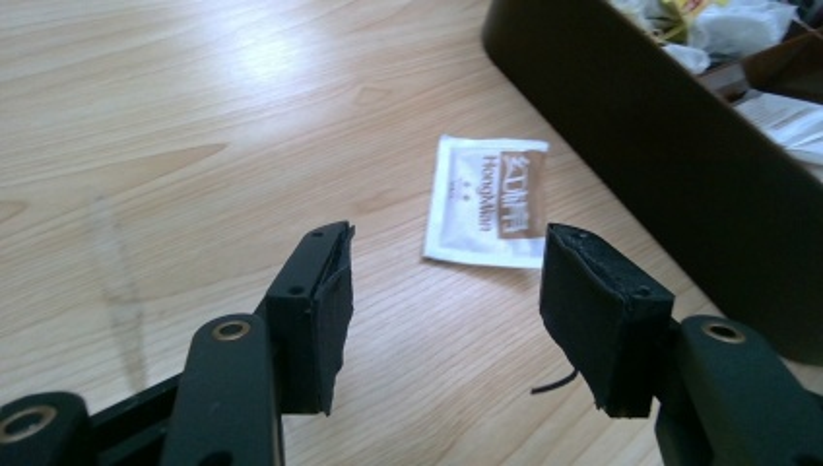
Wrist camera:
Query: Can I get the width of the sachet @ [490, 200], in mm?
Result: 47 mm
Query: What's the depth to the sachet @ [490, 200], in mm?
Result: 179 mm
